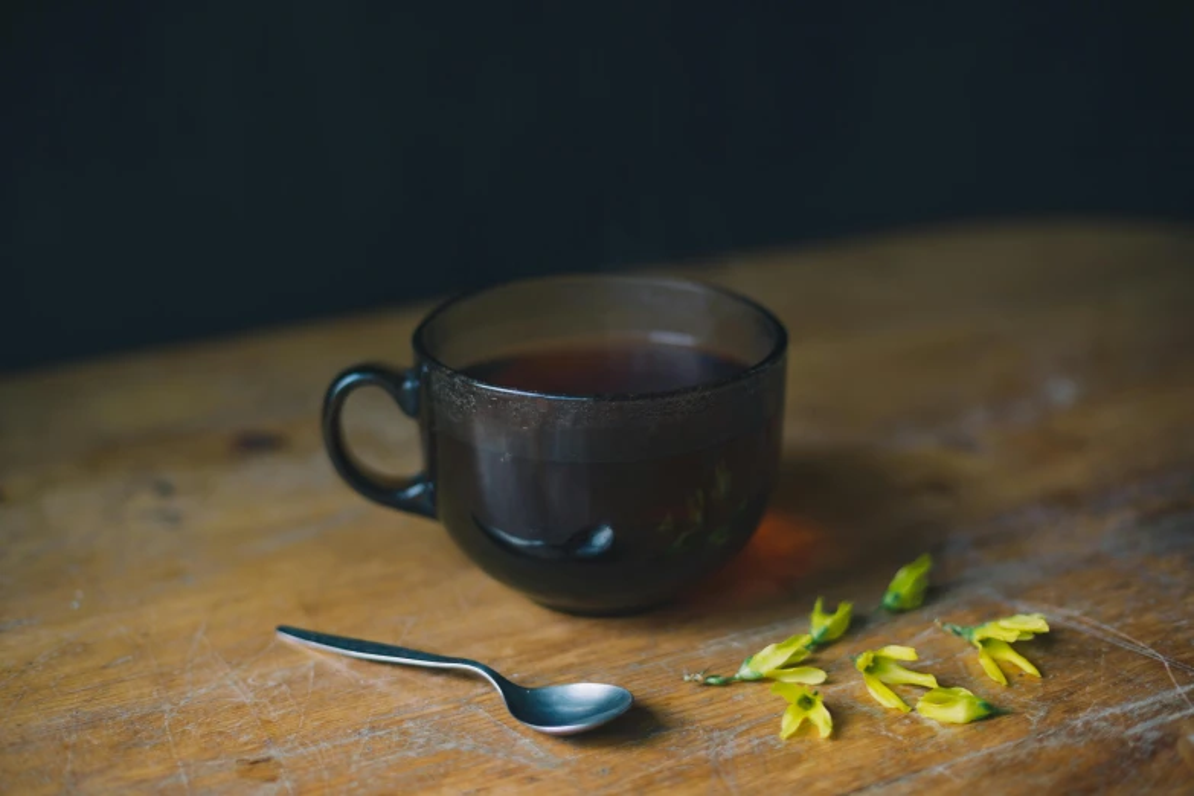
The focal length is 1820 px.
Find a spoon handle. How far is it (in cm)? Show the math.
Position in the image: (388, 653)
Edges: (278, 632), (503, 677)
Span in the image = sqrt((503 - 278)**2 + (677 - 632)**2) = 229 px
Physical span ~ 6.1 cm
Distance from the camera = focal length * physical span / span in the image = 1820 * 6.1 / 229 = 48.5 cm
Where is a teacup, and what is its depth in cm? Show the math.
Position in the image: (589, 432)
Edges: (328, 436), (781, 432)
Span in the image = sqrt((781 - 328)**2 + (436 - 432)**2) = 453 px
Physical span ~ 12.0 cm
Distance from the camera = focal length * physical span / span in the image = 1820 * 12.0 / 453 = 48.2 cm
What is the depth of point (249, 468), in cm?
59.7
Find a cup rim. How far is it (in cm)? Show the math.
Position in the image: (606, 398)
Edges: (410, 340), (786, 337)
Span in the image = sqrt((786 - 410)**2 + (340 - 337)**2) = 376 px
Physical span ~ 10.1 cm
Distance from the camera = focal length * physical span / span in the image = 1820 * 10.1 / 376 = 48.9 cm
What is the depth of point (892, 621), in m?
0.497
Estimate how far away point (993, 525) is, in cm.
55.2
